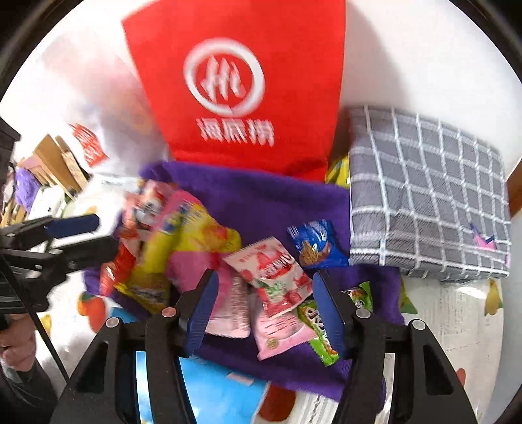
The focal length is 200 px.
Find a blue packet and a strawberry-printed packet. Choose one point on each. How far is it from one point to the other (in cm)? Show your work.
Blue packet: at (313, 245), depth ~ 20.6 cm
Strawberry-printed packet: at (274, 277), depth ~ 17.3 cm
Gap across the image ~ 4.9 cm
Depth gap = 20.6 - 17.3 = 3.3 cm
Total distance = sqrt(gap across the image**2 + depth gap**2) = sqrt(4.9**2 + 3.3**2) = 5.9 cm
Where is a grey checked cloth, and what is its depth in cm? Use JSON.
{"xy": [431, 196], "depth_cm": 18.2}
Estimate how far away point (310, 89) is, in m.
0.150
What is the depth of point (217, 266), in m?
0.170
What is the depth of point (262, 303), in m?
0.175
